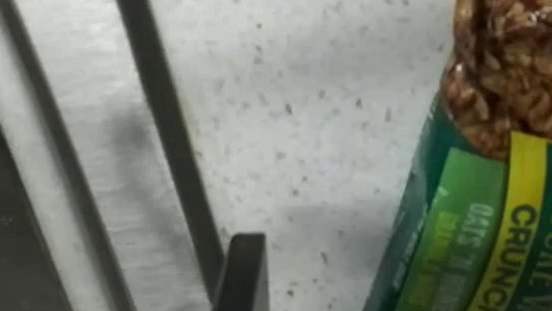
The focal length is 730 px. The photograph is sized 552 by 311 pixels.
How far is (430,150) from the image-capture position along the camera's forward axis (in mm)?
155

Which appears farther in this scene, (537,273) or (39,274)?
(39,274)

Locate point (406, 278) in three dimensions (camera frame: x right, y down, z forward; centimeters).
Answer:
(2.9, 2.8, 16.1)

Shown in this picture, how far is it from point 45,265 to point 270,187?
0.732ft

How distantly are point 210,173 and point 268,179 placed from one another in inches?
0.59

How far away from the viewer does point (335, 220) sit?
0.186 m

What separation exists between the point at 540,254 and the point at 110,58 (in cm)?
10.8

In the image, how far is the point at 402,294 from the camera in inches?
6.41

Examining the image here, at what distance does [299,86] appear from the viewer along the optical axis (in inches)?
6.82

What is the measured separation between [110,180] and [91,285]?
38 millimetres

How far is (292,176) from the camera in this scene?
0.183 metres

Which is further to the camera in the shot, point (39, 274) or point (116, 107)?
point (39, 274)

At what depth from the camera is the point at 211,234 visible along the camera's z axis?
19.4 cm

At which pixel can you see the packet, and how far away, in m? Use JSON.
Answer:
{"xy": [479, 251], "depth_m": 0.155}

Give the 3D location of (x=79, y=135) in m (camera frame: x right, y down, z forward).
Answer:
(-0.049, -0.005, 0.184)

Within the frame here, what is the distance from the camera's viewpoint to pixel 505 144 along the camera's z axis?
0.480 feet

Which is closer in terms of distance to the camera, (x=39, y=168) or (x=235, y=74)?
(x=235, y=74)

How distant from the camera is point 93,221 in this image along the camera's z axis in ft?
0.647
